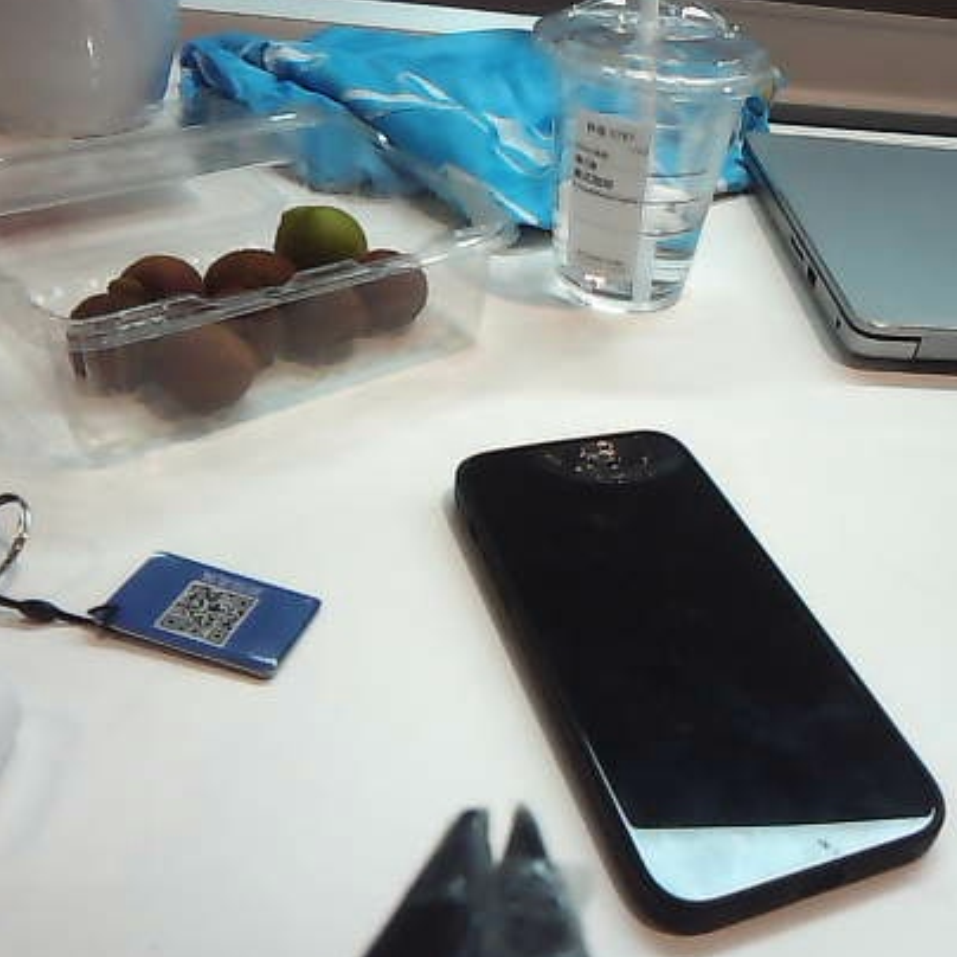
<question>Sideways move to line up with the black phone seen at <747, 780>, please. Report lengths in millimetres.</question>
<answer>Right: 43 mm.</answer>
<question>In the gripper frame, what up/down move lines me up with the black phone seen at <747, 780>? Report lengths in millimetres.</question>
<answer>Down: 120 mm.</answer>
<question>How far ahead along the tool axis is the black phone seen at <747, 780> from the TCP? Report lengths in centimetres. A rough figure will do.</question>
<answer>12 cm.</answer>
